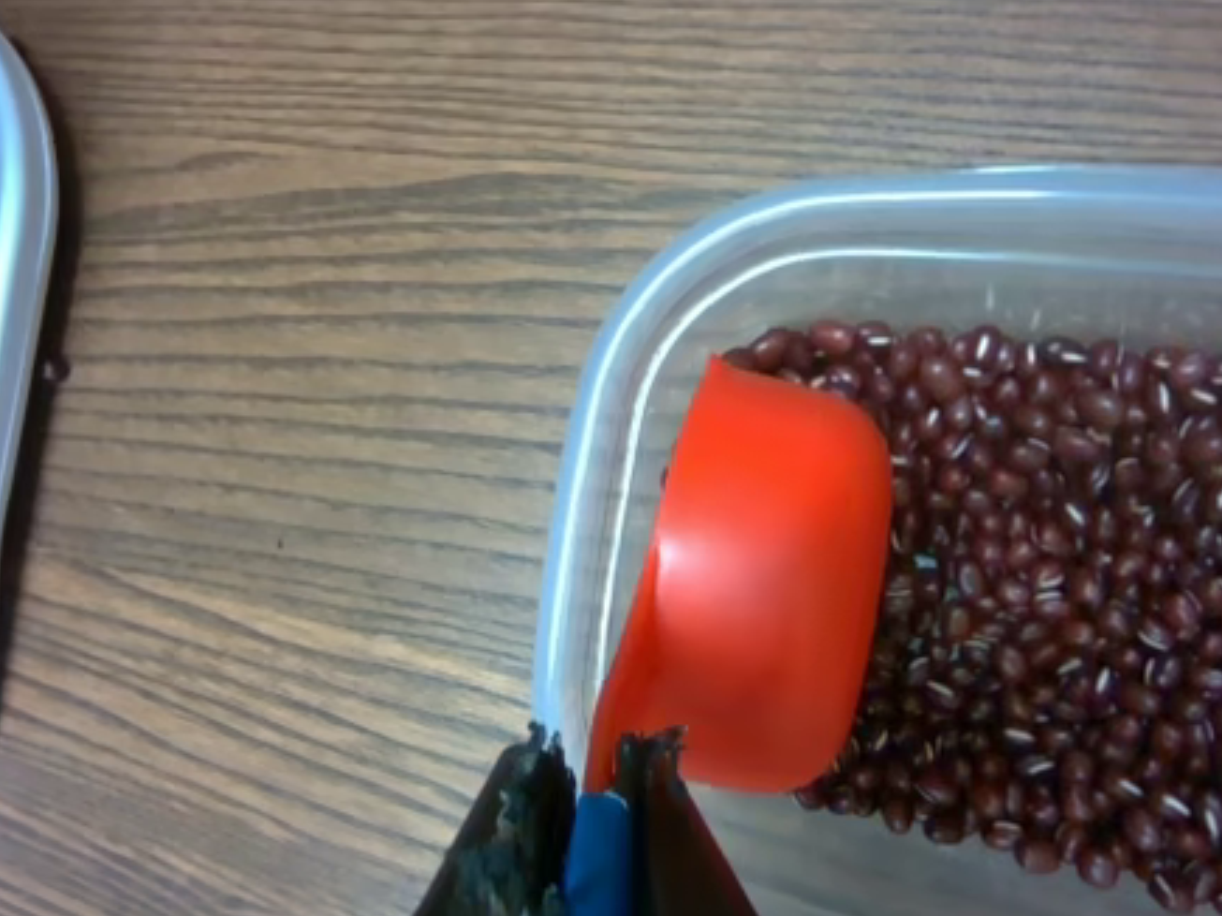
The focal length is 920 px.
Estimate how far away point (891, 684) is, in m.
0.17
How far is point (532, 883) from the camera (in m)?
0.07
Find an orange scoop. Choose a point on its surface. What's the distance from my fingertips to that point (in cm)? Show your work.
Where the fingertips would meet: pixel (611, 797), depth ≈ 9.5 cm
Orange scoop: pixel (743, 653), depth ≈ 11.3 cm
Forward = object depth - fingertip depth = 11.3 - 9.5 = 1.8 cm
Right of the fingertips ≈ 1.6 cm
Down from the fingertips ≈ -1.1 cm
Total distance = √(forward² + right² + down²) = √(1.8² + 1.6² + (-1.1)²) = 2.6 cm
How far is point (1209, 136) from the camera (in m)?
0.18
